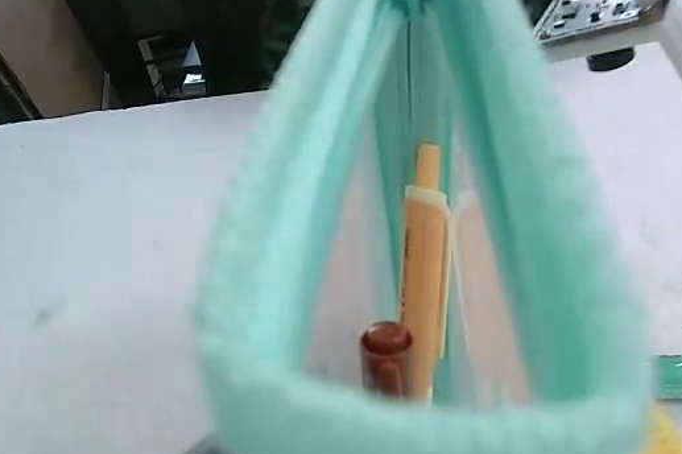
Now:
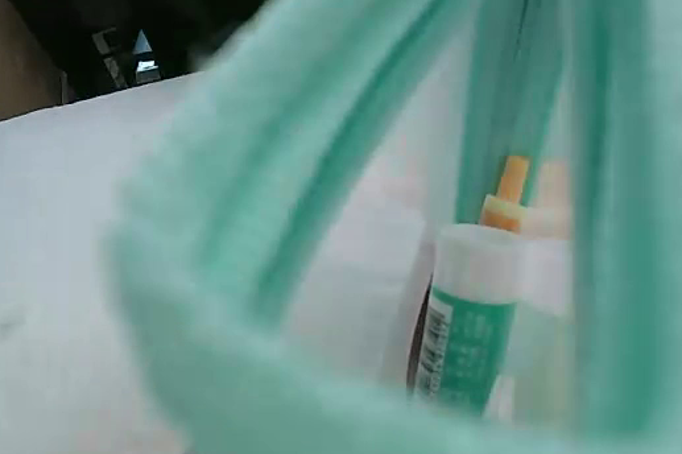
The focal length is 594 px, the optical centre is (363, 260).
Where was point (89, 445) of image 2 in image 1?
[112, 438]
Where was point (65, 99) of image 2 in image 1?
[106, 98]
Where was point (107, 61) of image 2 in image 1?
[149, 67]
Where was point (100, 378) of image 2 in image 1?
[129, 375]
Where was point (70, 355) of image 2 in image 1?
[102, 350]
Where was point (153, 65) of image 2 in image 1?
[200, 79]
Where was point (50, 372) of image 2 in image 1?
[81, 364]
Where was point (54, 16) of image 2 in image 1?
[106, 20]
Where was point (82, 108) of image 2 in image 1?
[133, 115]
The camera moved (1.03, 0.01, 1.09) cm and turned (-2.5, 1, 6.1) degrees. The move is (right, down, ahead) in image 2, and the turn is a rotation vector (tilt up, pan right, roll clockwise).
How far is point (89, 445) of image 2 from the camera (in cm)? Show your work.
Same point in image 1: (112, 438)
Lens distortion: small
Without the rotation = (112, 438) rotated by (2.5, -1, -6.1) degrees = (122, 437)
Parallax in x = 122 - 89 = 33 px
Pixels from centre = 122 - 363 = -241 px
Depth = (focal length × move right - pixels from centre × move ahead) / parallax = (594 × 1.03 - (-241) × 1.09) / 33 = (611.82 - (-262.69)) / 33 = 874.51 / 33 = 26.5 cm
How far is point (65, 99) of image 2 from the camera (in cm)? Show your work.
Same point in image 1: (106, 98)
Lens distortion: small
Without the rotation = (106, 98) rotated by (2.5, -1, -6.1) degrees = (73, 98)
Parallax in x = 73 - 65 = 8 px, too small to triangulate
Estimated depth ≈ 122.1 cm
